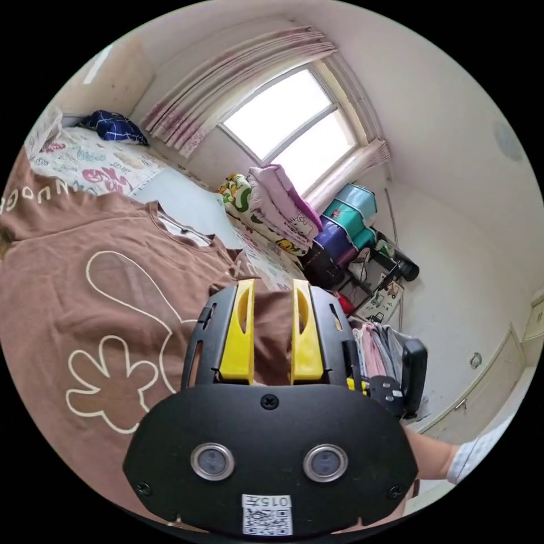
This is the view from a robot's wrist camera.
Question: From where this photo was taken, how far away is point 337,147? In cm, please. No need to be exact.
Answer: 219

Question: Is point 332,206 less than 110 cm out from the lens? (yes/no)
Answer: No.

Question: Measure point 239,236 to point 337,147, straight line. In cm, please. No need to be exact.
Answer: 276

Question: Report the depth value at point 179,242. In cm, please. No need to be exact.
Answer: 41

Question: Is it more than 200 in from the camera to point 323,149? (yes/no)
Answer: No.

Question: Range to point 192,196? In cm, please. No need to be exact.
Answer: 88

